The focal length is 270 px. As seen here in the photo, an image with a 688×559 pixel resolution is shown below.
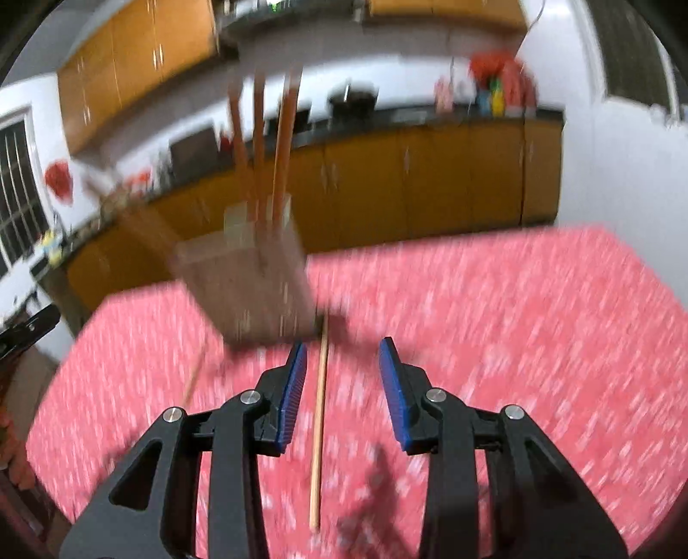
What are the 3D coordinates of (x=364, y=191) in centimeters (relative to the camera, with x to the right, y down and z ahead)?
(11.1, -45.7, 133.8)

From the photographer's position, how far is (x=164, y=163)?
155.3cm

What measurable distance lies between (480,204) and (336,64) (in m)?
1.319

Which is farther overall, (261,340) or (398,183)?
(398,183)

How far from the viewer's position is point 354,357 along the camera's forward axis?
0.269 m

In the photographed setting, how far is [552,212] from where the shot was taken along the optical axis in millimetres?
1379

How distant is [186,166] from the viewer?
1.611 meters

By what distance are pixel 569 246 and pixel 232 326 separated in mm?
531

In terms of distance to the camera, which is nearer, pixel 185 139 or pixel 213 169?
pixel 213 169

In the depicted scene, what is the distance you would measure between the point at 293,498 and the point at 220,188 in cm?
144.9

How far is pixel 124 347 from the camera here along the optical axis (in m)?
0.346

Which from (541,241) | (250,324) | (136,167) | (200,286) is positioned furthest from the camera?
(136,167)

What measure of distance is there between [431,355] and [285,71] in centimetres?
191.2

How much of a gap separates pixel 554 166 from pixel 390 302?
5.689 feet

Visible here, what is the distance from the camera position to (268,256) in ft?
0.708

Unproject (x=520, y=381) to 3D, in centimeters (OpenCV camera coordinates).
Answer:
(16.5, 9.6, 19.5)

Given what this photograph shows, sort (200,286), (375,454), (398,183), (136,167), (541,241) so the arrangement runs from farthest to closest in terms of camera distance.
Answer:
(136,167), (398,183), (541,241), (200,286), (375,454)

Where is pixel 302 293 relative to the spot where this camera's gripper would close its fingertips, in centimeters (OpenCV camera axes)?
(-4.1, -2.3, 12.4)

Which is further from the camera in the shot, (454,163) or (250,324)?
(454,163)

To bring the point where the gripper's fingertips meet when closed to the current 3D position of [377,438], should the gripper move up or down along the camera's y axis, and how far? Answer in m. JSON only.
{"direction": "down", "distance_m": 0.096}

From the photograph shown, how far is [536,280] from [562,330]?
9.6 cm

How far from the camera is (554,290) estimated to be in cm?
27.3

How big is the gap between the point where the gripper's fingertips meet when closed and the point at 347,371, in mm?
138

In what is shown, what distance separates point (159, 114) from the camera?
140.3 centimetres

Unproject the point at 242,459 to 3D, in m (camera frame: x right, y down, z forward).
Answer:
(-0.026, 0.046, 0.052)

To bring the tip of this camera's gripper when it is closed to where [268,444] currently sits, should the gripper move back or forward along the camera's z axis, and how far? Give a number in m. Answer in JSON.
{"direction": "back", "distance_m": 0.065}

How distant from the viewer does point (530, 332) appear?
23.5cm
